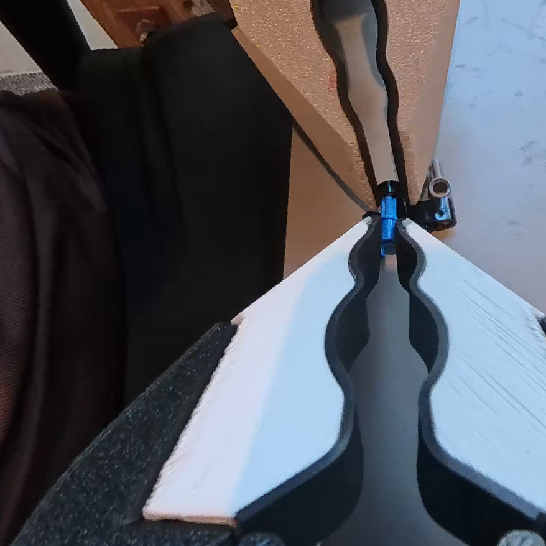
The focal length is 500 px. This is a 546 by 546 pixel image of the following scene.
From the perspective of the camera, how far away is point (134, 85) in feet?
1.125

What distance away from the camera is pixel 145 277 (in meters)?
0.288

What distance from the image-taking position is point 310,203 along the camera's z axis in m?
0.182

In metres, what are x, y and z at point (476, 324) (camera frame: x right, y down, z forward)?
(0.039, 0.010, 0.088)

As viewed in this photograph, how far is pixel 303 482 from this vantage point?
0.221 ft

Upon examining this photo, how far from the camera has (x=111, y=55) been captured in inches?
14.77

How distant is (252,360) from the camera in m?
0.090

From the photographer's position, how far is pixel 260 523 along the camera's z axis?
0.065m

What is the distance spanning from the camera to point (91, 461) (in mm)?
77

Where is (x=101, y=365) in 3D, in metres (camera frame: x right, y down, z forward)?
(-0.075, 0.044, 0.262)

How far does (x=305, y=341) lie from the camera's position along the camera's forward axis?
9.2 cm
